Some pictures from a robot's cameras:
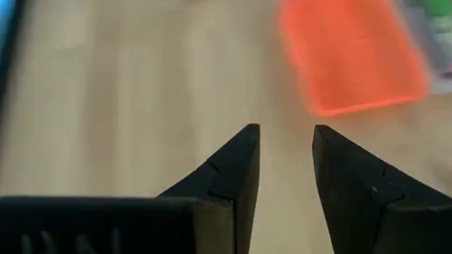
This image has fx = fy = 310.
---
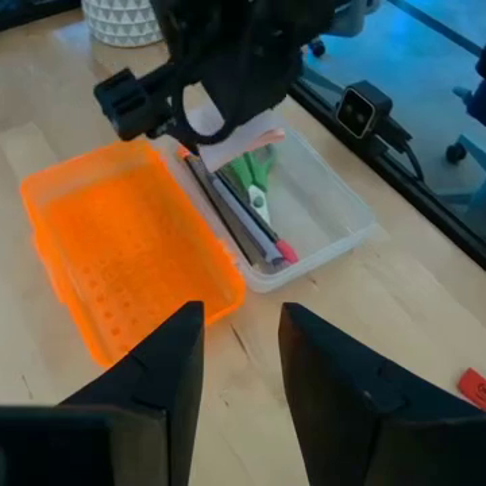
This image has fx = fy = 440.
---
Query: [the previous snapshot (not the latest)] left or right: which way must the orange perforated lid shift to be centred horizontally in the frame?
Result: left
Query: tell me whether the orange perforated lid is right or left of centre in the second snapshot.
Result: left
